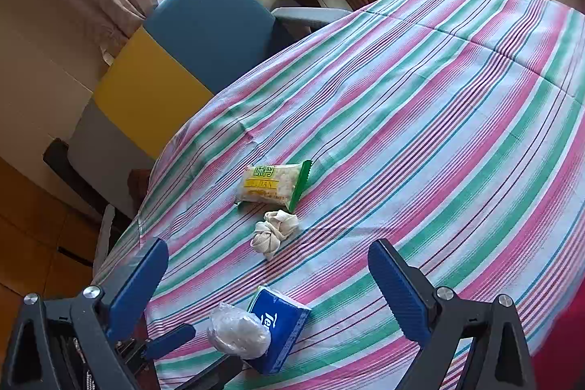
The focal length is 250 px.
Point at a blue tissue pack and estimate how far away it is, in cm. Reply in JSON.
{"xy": [281, 314], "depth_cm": 18.2}
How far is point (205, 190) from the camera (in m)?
0.422
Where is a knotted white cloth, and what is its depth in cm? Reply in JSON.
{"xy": [279, 224], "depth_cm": 25.5}
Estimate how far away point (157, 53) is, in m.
0.808
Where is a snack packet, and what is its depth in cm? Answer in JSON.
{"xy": [272, 184], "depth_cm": 28.9}
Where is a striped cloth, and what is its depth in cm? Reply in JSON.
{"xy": [441, 117], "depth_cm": 20.6}
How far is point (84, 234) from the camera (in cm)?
124.3
